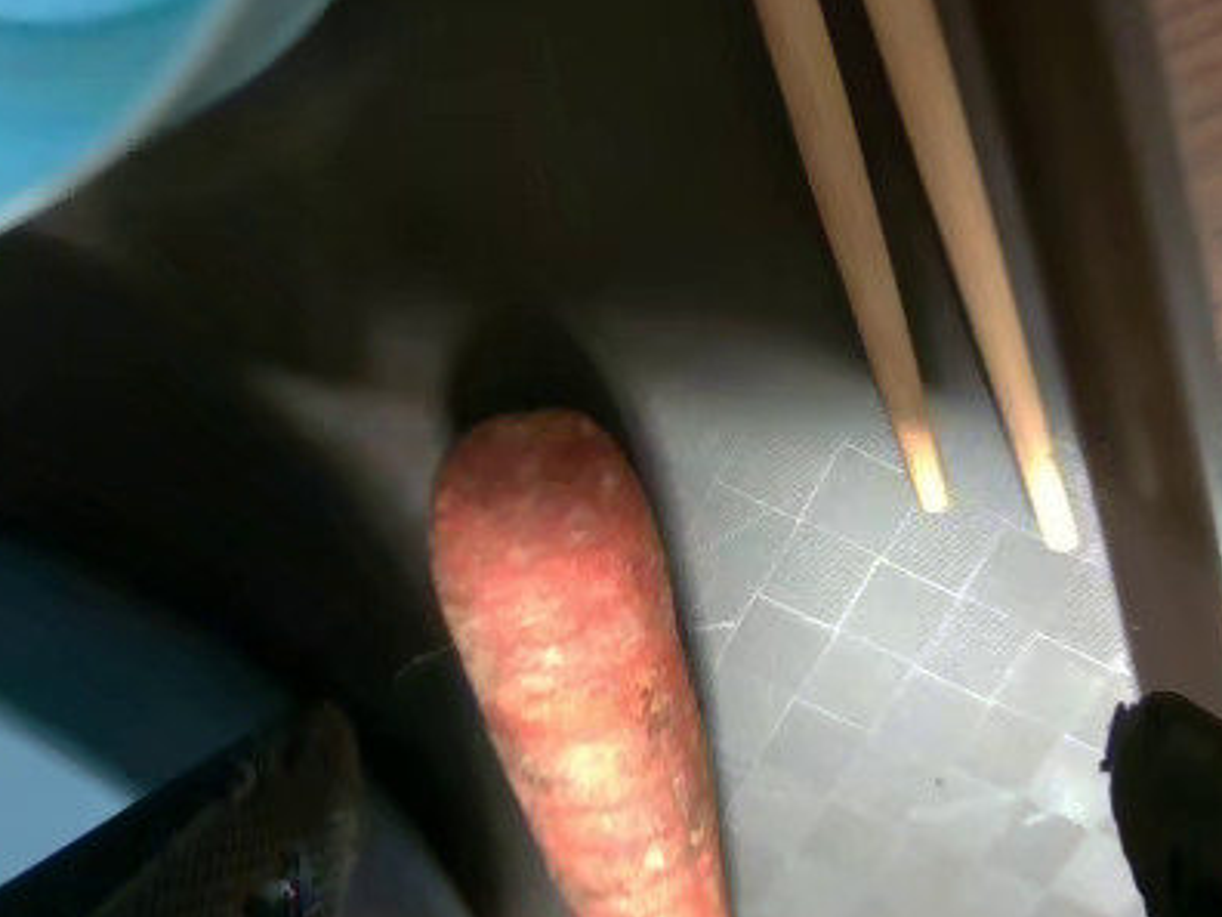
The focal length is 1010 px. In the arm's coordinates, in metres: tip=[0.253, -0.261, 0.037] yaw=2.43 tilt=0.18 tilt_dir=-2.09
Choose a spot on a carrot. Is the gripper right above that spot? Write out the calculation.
Carrot: pixel (544, 532)
Going straight down, the gripper lands at: (731, 556)
Offset right in the image ~ -0.021 m
Offset up in the image ~ 0.011 m
Image right, in the arm's axes = (cos(yaw), sin(yaw)) = (cos(2.43), sin(2.43)) = (-0.757, 0.653)
Image up, in the arm's axes = (-sin(yaw), cos(yaw)) = (-0.653, -0.757)
Move = offset right * image right + offset up * image up = -0.021 * (-0.757, 0.653) + 0.011 * (-0.653, -0.757) = (0.009, -0.022) m
Target = tip + move = (0.253, -0.261) + (0.009, -0.022) = (0.262, -0.283) m
Distance to move = sqrt(0.009**2 + (-0.022)**2) = 0.024 m
Lined up (within 0.02 m)? 0.024 >= 0.02, so no
